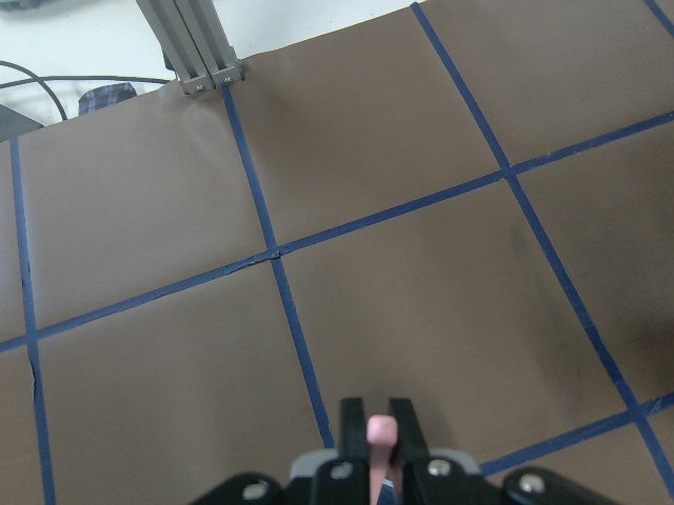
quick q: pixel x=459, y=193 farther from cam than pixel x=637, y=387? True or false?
true
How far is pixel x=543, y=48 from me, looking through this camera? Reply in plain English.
52.8 centimeters, roughly.
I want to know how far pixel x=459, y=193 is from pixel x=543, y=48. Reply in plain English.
About 19.9 centimeters apart.
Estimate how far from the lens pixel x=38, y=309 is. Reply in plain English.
47.4 centimeters from the camera.
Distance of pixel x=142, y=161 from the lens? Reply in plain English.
52.3 centimeters.
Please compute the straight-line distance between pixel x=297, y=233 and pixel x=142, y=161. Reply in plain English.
Straight line: 19.2 centimeters.
